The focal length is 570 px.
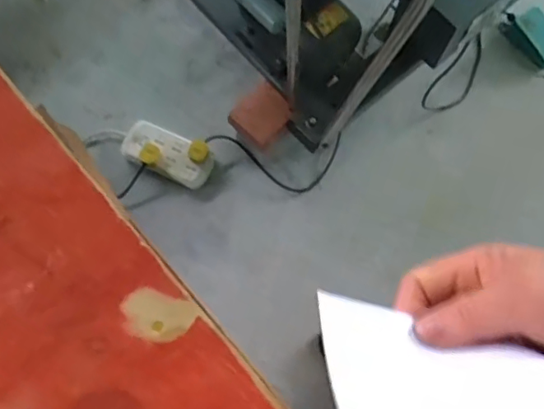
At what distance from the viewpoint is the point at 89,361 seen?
1.133ft

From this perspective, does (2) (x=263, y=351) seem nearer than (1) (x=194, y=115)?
Yes

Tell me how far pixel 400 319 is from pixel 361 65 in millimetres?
901

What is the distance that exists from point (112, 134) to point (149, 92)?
130 millimetres

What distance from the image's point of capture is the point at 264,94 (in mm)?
1163

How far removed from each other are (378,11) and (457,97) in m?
0.280

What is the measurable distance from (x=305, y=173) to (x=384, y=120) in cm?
22.2

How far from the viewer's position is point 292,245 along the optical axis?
4.213 ft

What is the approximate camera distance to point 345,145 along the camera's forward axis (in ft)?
4.341

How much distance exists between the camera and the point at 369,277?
4.262 ft

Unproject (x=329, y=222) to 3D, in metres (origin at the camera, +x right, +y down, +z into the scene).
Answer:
(0.132, 0.041, 1.318)

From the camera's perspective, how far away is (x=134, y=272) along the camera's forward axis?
0.360 metres

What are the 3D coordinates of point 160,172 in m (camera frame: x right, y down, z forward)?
(-0.248, -0.071, 1.281)

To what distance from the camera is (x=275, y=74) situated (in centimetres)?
114.9

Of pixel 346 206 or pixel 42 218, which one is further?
pixel 346 206

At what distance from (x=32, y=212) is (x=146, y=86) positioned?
1.021 m

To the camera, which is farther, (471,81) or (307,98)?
(471,81)

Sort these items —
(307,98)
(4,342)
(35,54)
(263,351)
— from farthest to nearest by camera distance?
(35,54), (263,351), (307,98), (4,342)

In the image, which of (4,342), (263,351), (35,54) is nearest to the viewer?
(4,342)

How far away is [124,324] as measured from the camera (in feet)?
1.158

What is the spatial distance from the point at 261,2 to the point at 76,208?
2.368ft

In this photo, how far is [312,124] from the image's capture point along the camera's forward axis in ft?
3.615

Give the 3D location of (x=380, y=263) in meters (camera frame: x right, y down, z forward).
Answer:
(0.249, 0.135, 1.316)
